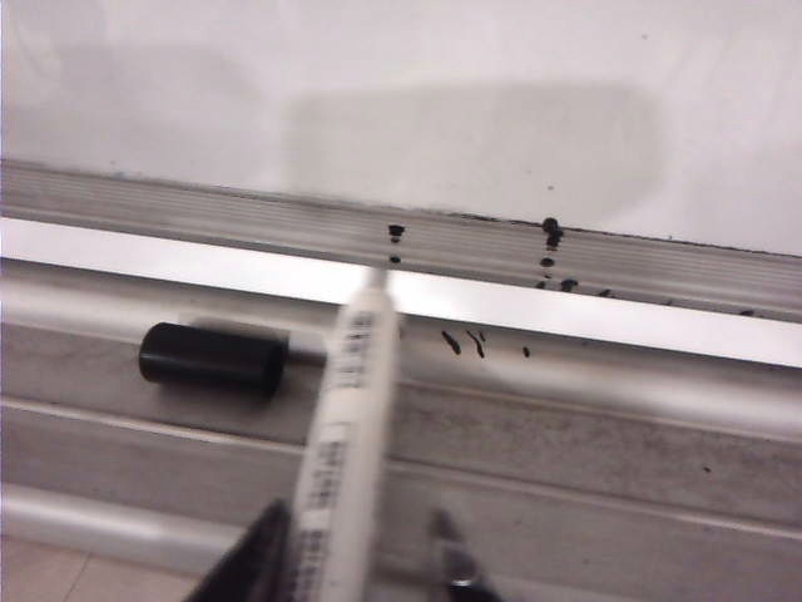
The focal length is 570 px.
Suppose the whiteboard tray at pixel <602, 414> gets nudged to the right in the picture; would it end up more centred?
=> No.
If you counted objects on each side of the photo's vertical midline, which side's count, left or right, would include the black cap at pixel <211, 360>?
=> Left.
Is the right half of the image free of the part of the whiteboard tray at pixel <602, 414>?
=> No.
